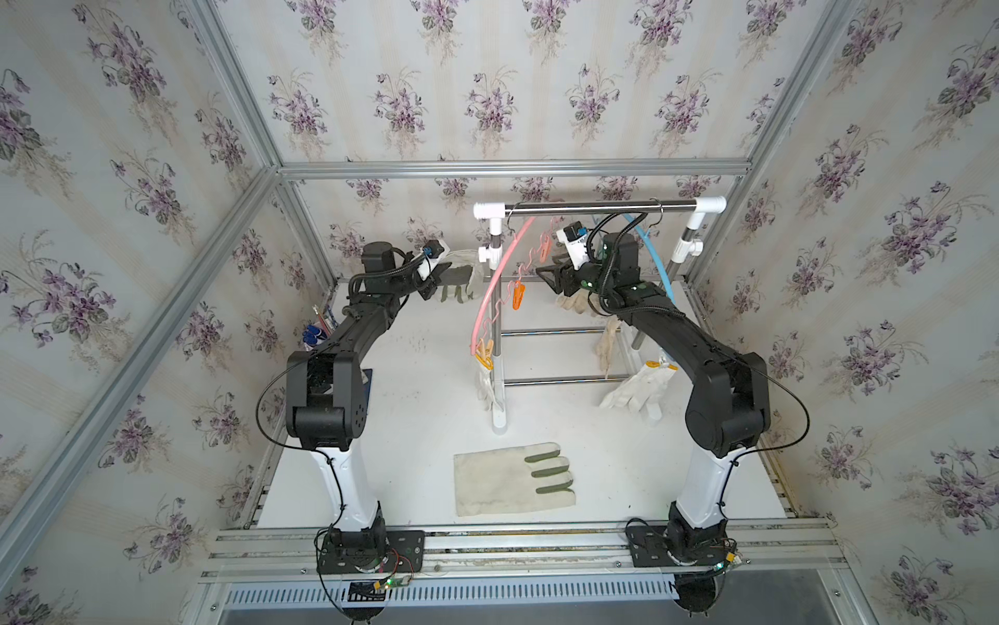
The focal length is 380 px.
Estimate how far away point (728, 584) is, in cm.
71.5
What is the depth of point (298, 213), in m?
1.043
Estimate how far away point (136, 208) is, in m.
0.612
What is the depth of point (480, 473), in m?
0.860
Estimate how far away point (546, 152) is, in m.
0.976
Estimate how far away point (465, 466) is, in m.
0.852
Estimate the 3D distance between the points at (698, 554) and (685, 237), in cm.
58.4
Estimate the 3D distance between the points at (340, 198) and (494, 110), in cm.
48.3
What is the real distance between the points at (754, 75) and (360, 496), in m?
1.153
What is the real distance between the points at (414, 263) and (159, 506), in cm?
61.7
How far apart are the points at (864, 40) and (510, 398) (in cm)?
100.7
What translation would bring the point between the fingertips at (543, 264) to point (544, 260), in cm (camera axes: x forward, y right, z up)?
1.6, 0.4, 1.1
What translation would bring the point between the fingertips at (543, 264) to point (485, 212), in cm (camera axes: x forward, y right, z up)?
-23.1, -12.4, 5.8
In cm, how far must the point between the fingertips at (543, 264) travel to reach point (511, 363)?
28.4
